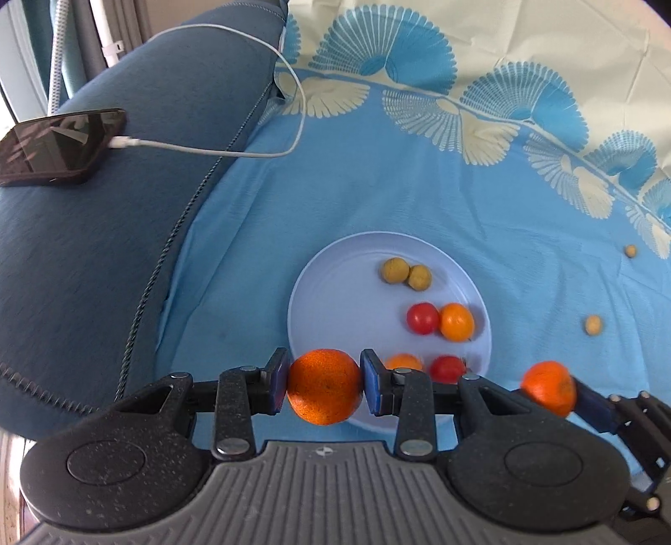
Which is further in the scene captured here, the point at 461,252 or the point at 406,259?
the point at 461,252

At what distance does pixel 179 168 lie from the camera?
265 mm

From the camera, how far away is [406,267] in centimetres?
30.5

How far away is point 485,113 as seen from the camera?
1.553 ft

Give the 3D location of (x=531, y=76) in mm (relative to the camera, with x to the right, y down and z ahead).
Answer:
(380, -380, 392)

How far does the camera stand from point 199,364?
26.0 cm

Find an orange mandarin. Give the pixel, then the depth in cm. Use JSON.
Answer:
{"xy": [325, 387], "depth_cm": 12.3}

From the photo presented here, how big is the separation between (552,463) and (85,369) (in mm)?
255

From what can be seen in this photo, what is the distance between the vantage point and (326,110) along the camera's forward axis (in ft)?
1.517

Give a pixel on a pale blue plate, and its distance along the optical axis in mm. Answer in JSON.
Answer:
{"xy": [335, 302], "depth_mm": 296}

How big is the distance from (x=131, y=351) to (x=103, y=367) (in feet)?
0.119

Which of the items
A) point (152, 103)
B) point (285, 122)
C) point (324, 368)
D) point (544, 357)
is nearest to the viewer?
point (324, 368)

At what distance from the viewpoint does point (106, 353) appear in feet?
0.632

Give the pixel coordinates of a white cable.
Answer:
(251, 154)

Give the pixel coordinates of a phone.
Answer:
(58, 144)

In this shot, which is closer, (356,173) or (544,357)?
(544,357)

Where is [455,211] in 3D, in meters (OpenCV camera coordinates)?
(0.168, -0.091, 0.378)

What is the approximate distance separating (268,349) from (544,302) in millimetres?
336

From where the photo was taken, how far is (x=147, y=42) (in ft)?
0.932

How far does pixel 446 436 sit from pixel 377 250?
197mm

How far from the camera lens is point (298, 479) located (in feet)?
0.166

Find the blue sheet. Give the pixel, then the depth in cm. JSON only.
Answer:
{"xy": [419, 188], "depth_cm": 38.5}
